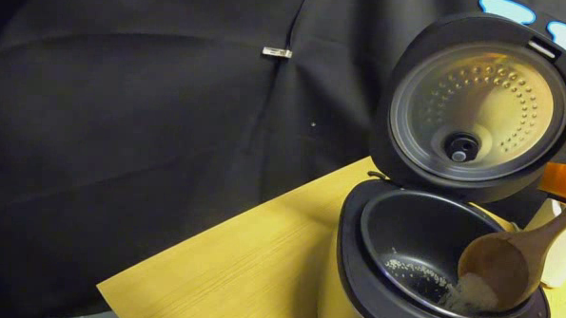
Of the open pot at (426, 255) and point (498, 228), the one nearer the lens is point (498, 228).
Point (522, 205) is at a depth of 25 in.
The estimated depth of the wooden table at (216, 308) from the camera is 12 in.
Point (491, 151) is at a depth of 12 in.
